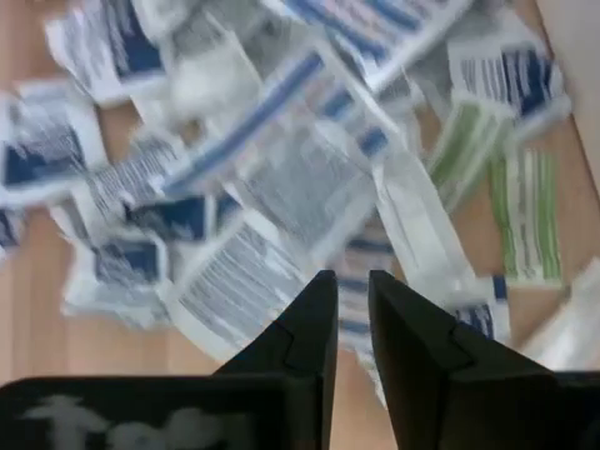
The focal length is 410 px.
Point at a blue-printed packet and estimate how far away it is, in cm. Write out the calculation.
Position in the image: (48, 150)
Edges: (32, 82), (53, 201)
Size in the image = √((53 − 32)² + (201 − 82)²) = 121 px
True size ≈ 5.3 cm
Distance from the camera = focal length × true size / size in the image = 410 × 5.3 / 121 = 18.0 cm
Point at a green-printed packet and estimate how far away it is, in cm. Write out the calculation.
Position in the image: (523, 170)
Edges: (521, 151), (528, 285)
Size in the image = √((528 − 521)² + (285 − 151)²) = 134 px
True size ≈ 5.1 cm
Distance from the camera = focal length × true size / size in the image = 410 × 5.1 / 134 = 15.6 cm
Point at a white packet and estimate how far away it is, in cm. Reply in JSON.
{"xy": [565, 345], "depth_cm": 15.3}
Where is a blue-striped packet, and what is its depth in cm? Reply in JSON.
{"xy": [101, 48], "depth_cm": 16.3}
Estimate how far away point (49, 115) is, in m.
0.171
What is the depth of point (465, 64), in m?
0.152
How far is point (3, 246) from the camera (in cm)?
17.4
